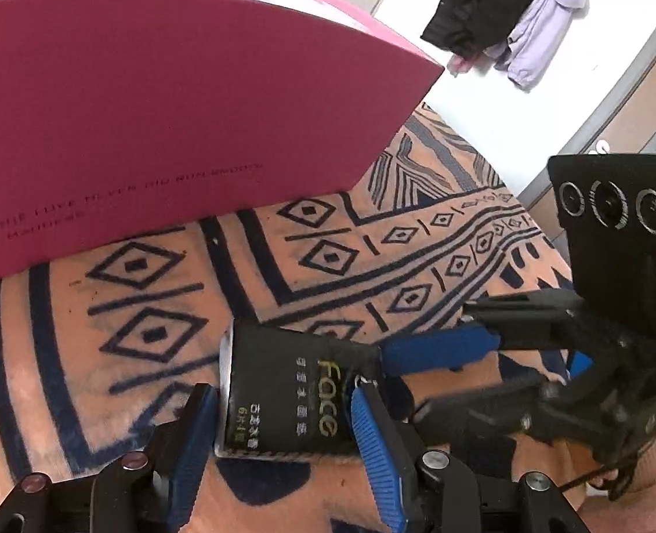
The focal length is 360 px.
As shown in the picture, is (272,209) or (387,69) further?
(272,209)

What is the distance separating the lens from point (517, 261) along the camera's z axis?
31.6cm

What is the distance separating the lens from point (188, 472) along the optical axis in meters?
0.070

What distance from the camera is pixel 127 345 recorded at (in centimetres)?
11.0

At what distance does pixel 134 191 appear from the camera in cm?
11.6

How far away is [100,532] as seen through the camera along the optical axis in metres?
0.042

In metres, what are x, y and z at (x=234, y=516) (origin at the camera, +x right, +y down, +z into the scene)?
(-0.028, 0.080, 0.091)

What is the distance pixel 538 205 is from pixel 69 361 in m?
1.563

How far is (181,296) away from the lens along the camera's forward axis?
0.435 ft

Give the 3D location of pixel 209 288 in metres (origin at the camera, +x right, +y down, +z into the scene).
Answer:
(-0.049, 0.009, 0.141)

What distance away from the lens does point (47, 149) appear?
2.98 inches

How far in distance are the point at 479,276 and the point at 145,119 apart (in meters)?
0.241

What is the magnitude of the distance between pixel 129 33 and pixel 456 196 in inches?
12.49

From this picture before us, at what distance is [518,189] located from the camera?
132.5 centimetres

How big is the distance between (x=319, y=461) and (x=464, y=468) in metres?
0.064

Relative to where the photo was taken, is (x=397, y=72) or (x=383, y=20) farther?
(x=383, y=20)

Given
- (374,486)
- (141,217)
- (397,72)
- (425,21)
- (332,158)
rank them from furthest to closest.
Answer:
(425,21)
(332,158)
(397,72)
(141,217)
(374,486)

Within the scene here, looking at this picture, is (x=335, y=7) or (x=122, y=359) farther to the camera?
(x=335, y=7)

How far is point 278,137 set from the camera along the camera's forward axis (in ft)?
0.477

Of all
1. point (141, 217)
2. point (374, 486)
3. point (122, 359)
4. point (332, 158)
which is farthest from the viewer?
point (332, 158)

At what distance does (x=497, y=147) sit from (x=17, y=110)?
5.204ft

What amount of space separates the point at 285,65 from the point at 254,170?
55 millimetres

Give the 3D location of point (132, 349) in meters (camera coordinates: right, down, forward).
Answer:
(-0.068, 0.028, 0.110)
